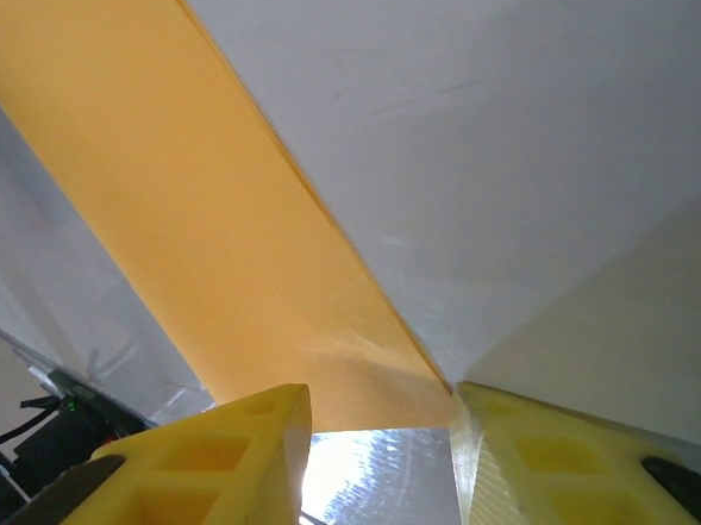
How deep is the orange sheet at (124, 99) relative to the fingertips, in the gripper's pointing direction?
Approx. 0.03 m.
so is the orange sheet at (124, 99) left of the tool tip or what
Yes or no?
yes
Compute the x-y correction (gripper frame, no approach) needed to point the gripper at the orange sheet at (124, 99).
Left 0.06 m / up 0.05 m.
